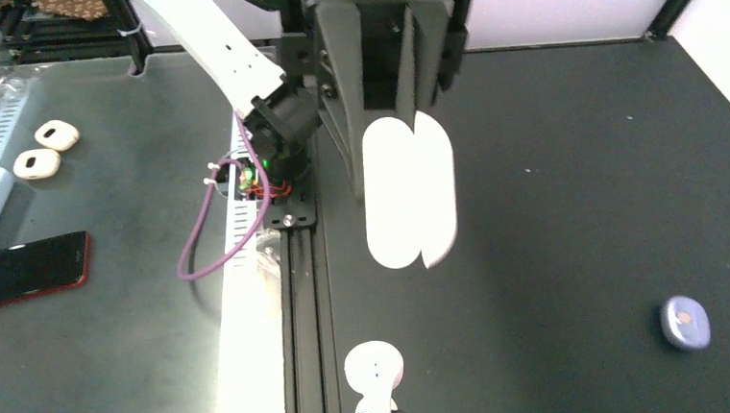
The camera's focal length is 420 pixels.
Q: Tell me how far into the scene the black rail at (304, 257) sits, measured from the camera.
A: Depth: 20.8 inches.
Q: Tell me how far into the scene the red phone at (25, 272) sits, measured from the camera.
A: Depth: 19.9 inches.
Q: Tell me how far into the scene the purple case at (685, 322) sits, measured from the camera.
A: Depth: 18.4 inches.
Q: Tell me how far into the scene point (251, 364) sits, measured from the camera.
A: Depth: 18.1 inches.
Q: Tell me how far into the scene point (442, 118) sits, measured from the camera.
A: Depth: 26.3 inches.
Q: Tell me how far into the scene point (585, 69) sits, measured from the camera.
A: Depth: 29.2 inches.
